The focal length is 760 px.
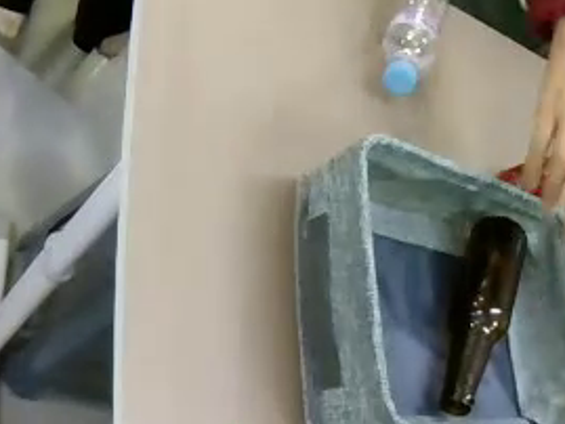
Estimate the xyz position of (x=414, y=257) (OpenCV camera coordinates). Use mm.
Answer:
(113, 38, 641)

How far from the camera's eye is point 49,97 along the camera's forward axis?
1.54m

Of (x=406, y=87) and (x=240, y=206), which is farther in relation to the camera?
(x=406, y=87)

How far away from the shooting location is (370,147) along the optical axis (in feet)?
1.79

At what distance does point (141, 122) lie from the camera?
21.51 inches

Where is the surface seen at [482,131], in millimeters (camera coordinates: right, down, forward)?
(217, -90, 809)

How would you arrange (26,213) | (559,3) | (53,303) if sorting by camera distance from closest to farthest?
1. (559,3)
2. (53,303)
3. (26,213)

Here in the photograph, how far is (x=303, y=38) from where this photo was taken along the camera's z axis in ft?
2.27

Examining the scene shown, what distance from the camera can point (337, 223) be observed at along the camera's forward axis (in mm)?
533

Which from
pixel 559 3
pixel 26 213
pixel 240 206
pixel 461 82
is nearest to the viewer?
pixel 240 206

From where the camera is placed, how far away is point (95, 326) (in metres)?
1.02

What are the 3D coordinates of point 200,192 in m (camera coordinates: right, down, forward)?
(-0.060, -0.015, 0.552)

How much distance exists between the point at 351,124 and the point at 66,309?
0.54 metres

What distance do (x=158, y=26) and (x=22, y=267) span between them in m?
0.87

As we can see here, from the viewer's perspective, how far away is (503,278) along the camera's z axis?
24.61 inches

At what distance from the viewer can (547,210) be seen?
0.67m

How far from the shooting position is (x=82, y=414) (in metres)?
1.30

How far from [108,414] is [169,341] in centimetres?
91.8

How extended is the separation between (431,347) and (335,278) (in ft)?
0.45

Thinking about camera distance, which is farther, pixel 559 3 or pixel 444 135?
pixel 444 135

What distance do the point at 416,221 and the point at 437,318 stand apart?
0.285ft

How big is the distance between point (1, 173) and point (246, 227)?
0.99 meters

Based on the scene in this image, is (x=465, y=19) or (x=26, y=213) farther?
(x=26, y=213)
